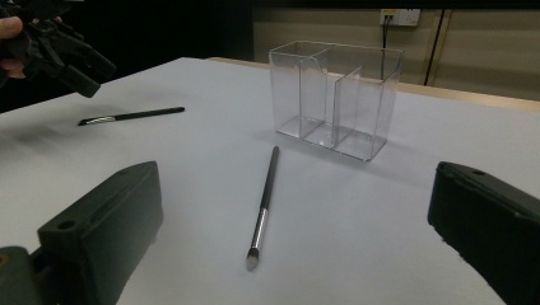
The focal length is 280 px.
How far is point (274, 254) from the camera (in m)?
0.200
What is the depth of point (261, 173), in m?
0.284
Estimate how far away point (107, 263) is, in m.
0.062
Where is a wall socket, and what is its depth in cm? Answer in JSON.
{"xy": [405, 17], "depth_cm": 128.9}
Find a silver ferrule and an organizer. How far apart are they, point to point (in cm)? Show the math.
Silver ferrule: at (262, 214), depth ≈ 22.9 cm
Organizer: at (334, 79), depth ≈ 26.5 cm
Gap across the image ≈ 13.9 cm
Depth gap = 26.5 − 22.9 = 3.6 cm
Distance = √(gap across the image² + depth gap²) = √(13.9² + 3.6²) = 14.4 cm
